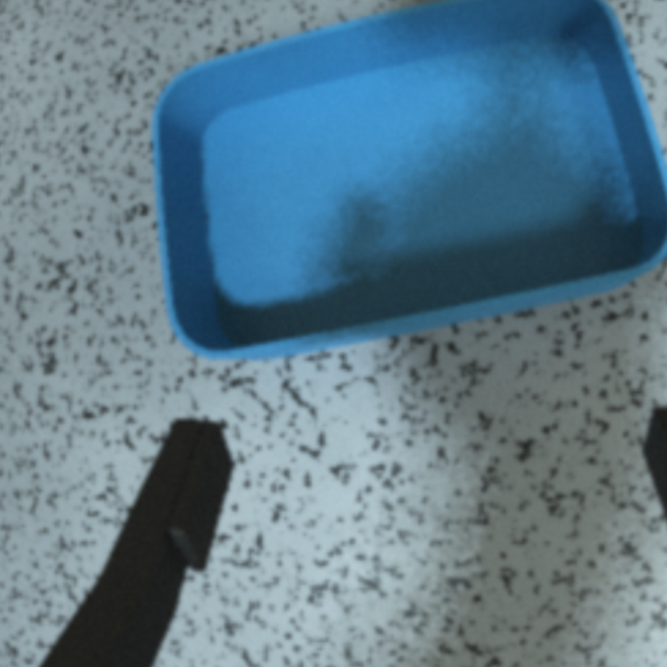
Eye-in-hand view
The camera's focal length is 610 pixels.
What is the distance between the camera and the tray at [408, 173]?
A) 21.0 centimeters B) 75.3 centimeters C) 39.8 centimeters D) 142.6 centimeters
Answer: A) 21.0 centimeters
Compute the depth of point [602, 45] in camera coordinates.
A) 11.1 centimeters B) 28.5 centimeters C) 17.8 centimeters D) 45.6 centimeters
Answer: C) 17.8 centimeters
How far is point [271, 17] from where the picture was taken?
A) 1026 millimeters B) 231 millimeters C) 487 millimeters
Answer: B) 231 millimeters
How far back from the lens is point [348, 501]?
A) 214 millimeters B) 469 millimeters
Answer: A) 214 millimeters
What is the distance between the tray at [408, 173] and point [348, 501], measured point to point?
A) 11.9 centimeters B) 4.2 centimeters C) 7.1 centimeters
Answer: A) 11.9 centimeters
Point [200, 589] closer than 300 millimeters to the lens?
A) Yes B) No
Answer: A) Yes
